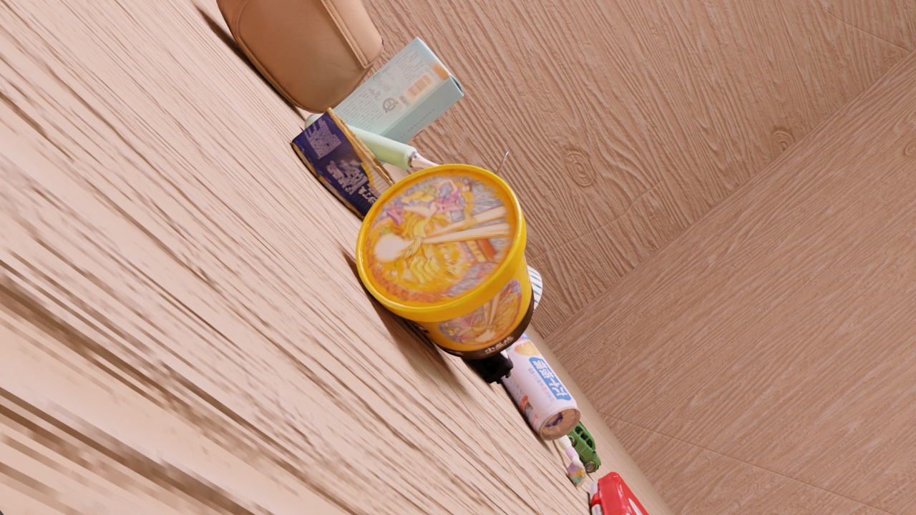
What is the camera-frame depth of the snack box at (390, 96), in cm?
77.1
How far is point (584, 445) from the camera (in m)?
0.830
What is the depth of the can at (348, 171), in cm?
64.8
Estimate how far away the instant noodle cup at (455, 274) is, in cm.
48.6
